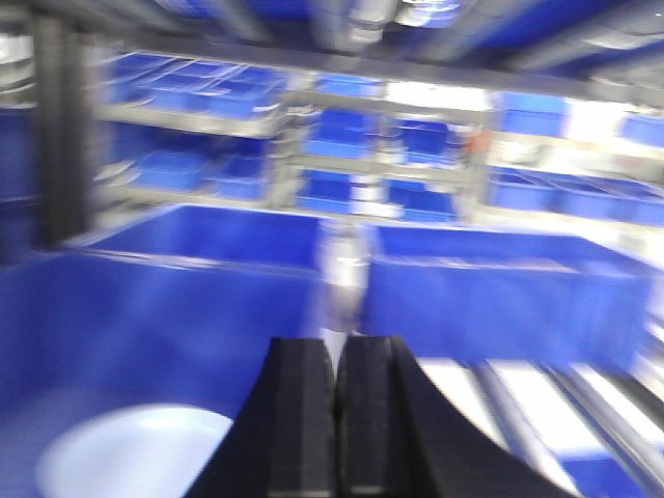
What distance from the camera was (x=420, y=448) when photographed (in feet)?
0.25

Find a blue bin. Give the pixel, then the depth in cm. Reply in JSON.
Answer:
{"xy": [188, 301], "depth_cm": 61.2}

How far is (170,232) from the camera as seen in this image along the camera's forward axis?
3.475ft

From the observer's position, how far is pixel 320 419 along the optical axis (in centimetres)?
8.3

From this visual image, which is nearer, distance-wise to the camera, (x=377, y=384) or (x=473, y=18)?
(x=377, y=384)

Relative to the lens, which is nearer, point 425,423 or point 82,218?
point 425,423

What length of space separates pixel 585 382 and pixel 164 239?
0.81 metres

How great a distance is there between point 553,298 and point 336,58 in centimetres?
53.6

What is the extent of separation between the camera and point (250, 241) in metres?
1.09

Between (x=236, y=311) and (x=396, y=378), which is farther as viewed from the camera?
(x=236, y=311)

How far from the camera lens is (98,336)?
24.34 inches

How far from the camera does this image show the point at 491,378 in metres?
0.81

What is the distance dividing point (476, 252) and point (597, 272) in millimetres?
291

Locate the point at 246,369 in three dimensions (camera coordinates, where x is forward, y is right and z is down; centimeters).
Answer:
(62.6, -10.3, 16.9)

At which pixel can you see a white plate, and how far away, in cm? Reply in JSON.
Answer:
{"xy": [136, 451], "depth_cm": 50.0}

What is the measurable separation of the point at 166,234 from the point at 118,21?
0.41 m

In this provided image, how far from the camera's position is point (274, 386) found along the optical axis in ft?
0.30

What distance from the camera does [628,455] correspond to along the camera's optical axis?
650 millimetres

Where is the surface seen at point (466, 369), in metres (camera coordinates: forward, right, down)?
(0.811, 0.213, 0.218)
